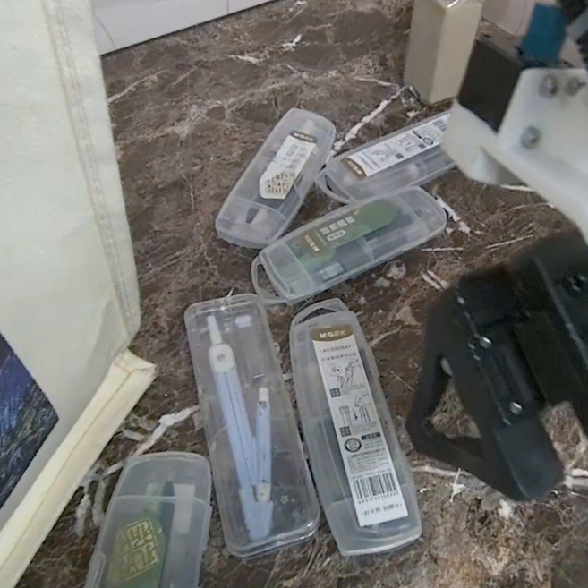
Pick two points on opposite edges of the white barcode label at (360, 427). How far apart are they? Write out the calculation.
Real size ≈ 10.6 cm
Endpoints: (335, 326), (385, 521)
Size in the image = sqrt((385 - 335)^2 + (521 - 326)^2) = 201 px
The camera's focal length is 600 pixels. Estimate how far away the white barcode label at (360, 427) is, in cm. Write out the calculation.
Distance from the camera = focal length * real size / size in the image = 600 * 10.6 / 201 = 31.6 cm
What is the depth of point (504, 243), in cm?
42.6
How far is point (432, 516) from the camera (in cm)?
30.7
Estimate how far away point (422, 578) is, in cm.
28.7
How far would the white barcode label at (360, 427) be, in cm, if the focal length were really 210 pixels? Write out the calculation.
Distance from the camera = focal length * real size / size in the image = 210 * 10.6 / 201 = 11.1 cm
